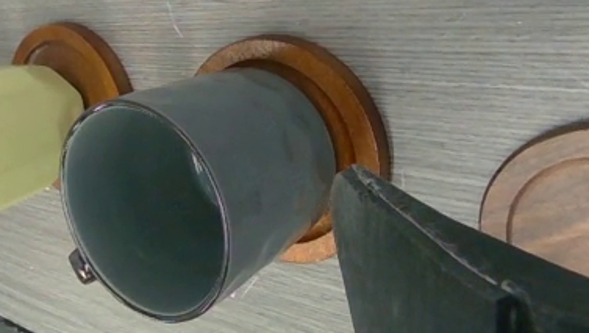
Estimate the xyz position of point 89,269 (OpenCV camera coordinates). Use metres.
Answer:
(-0.088, 0.045, 0.285)

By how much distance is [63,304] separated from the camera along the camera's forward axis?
1.566ft

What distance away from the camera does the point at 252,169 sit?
0.825ft

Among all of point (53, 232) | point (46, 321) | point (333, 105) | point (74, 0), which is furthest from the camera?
point (46, 321)

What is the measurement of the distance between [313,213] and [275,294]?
0.281ft

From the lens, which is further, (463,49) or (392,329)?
(463,49)

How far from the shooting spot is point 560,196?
26.7cm

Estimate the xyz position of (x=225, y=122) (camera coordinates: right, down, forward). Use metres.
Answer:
(-0.026, -0.016, 0.251)

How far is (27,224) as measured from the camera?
475mm

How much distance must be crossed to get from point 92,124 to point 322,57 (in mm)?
104

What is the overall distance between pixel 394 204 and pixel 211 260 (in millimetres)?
186

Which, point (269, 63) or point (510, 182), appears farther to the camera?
point (269, 63)

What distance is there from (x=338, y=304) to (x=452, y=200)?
83 millimetres

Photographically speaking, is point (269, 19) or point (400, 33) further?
point (269, 19)

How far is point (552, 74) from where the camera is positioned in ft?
0.852

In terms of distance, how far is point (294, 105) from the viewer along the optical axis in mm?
288

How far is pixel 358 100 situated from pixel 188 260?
10.0 centimetres

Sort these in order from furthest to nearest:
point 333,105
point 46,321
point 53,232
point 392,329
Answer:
1. point 46,321
2. point 53,232
3. point 333,105
4. point 392,329

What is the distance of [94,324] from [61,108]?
0.173 metres

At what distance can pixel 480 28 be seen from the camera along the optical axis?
267 millimetres

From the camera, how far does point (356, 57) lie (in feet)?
0.973

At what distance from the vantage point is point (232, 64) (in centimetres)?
32.0

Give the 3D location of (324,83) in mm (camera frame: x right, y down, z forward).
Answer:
(12, -36, 296)
